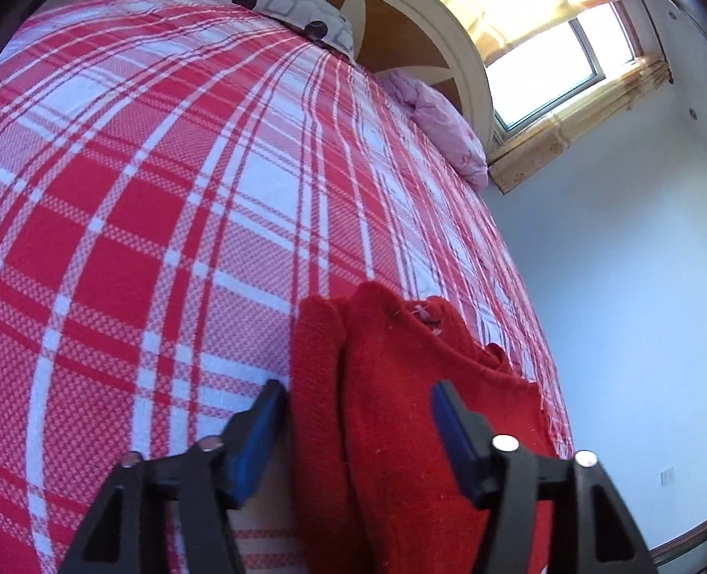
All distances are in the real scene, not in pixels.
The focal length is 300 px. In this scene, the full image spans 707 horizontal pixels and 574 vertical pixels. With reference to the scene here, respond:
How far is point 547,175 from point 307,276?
2164 millimetres

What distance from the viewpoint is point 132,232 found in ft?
0.33

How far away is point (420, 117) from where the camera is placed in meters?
0.93

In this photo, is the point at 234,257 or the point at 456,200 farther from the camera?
the point at 456,200

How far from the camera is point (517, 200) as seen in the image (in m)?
1.82

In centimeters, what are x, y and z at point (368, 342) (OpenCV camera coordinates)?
(0.7, 2.5, 13.5)

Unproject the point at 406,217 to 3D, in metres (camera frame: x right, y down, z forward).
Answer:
(0.060, -0.081, 0.329)

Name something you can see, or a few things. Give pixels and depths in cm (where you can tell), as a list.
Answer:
- red plaid bed (148, 199): 11.2 cm
- patterned pillow (288, 12)
- headboard (442, 46)
- red sweater (413, 416): 13.2 cm
- pink pillow (438, 123): 95.0 cm

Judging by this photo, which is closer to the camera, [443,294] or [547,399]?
[443,294]

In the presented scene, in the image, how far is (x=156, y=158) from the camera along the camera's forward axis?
0.12 m

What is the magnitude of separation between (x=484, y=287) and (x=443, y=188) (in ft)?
0.94

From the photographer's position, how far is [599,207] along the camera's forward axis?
1.48 metres

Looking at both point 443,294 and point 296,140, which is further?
point 443,294

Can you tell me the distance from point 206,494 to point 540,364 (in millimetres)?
681

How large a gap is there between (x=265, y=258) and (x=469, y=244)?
1.509ft

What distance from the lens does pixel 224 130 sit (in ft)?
0.57

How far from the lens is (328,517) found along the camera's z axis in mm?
83

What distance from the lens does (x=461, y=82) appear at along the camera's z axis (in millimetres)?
1180
